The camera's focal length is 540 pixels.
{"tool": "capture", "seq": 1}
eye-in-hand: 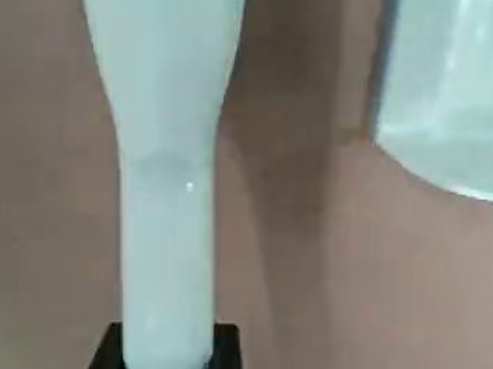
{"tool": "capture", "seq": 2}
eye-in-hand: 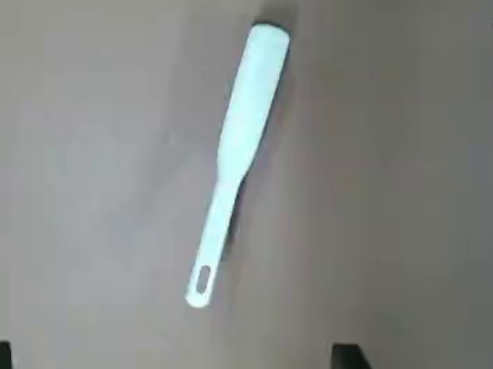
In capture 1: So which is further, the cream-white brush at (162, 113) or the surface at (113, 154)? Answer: the surface at (113, 154)
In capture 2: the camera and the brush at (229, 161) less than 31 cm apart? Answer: no
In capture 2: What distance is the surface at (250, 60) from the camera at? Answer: ~51.0 cm
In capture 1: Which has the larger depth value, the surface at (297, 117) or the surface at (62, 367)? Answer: the surface at (62, 367)
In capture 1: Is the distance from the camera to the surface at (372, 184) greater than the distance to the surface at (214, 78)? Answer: yes
